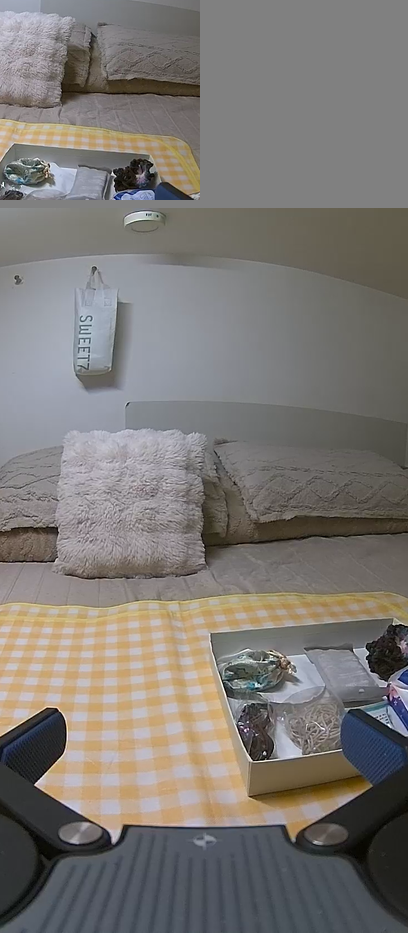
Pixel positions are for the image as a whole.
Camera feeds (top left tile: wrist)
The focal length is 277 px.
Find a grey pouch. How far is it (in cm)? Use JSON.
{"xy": [88, 186], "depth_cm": 52.5}
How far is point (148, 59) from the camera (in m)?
1.123
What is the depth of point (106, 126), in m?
0.845
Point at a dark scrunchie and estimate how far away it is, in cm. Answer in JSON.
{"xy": [134, 172], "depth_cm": 52.8}
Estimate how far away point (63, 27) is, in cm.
100.6
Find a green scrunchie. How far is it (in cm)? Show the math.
Pixel: (26, 171)
Edge pixels: (3, 173), (50, 171)
Span in pixels = sqrt((50 - 3)^2 + (173 - 171)^2) = 47 px
Actual span ≈ 9.7 cm
Depth = focal length * actual span / span in pixels = 277 * 9.7 / 47 = 57.2 cm
